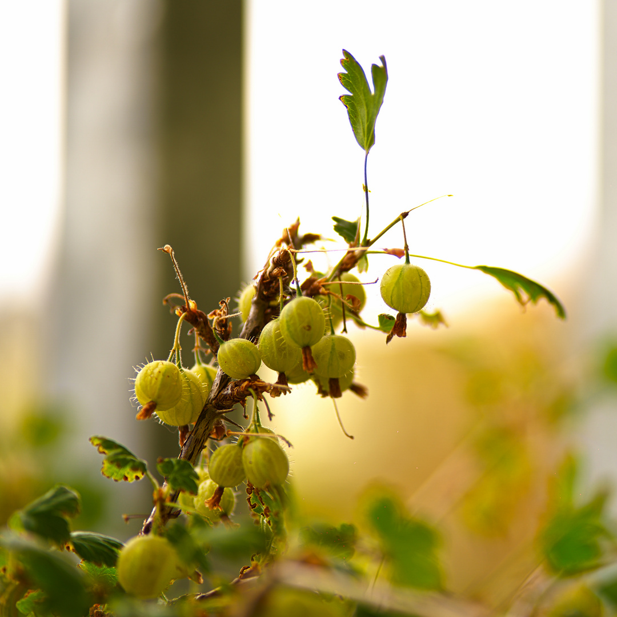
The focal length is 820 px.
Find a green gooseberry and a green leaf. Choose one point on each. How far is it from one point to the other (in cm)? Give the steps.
Green gooseberry: pixel (185, 402), depth ≈ 22.7 cm
Green leaf: pixel (363, 97), depth ≈ 23.4 cm
Difference in the image plane ≈ 9.9 cm
Depth difference = 23.4 - 22.7 = 0.7 cm
Total distance = √(difference in the image plane² + depth difference²) = √(9.9² + 0.7²) = 9.9 cm
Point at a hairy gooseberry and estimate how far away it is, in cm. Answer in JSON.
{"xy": [148, 565], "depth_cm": 18.5}
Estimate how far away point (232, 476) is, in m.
0.215
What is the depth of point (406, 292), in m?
0.226
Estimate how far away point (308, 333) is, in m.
0.210
